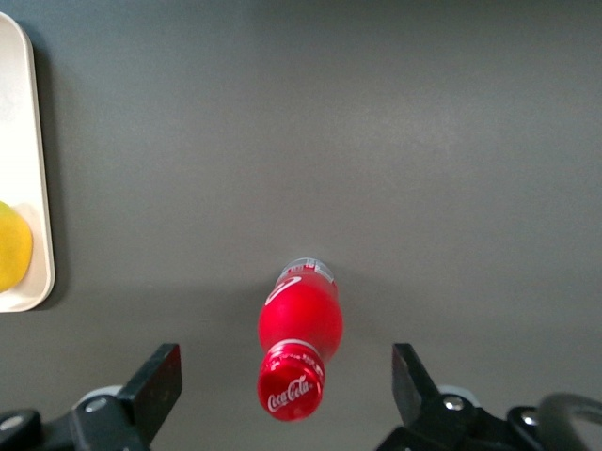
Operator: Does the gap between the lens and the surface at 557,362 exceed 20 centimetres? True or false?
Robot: True
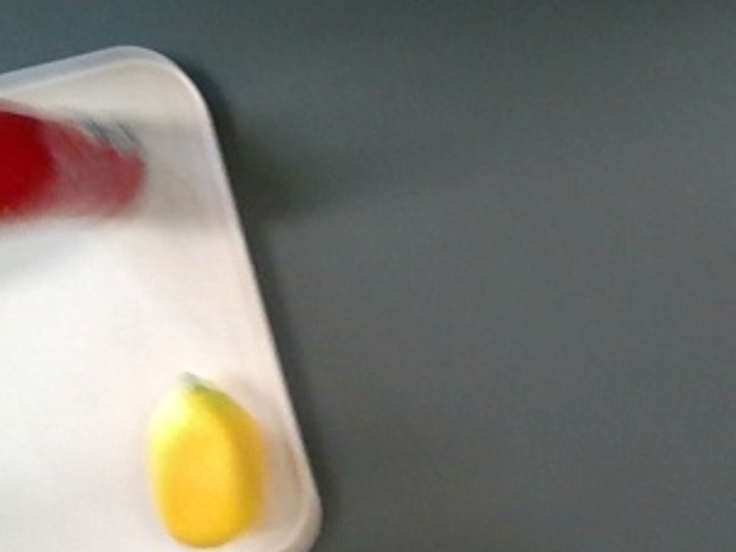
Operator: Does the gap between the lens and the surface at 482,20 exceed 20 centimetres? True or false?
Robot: True
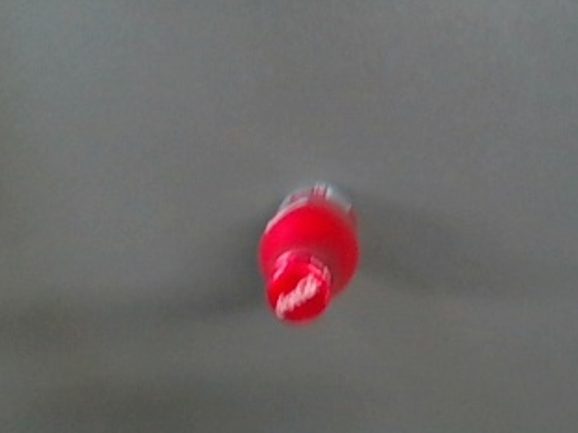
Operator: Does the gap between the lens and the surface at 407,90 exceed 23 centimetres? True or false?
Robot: True
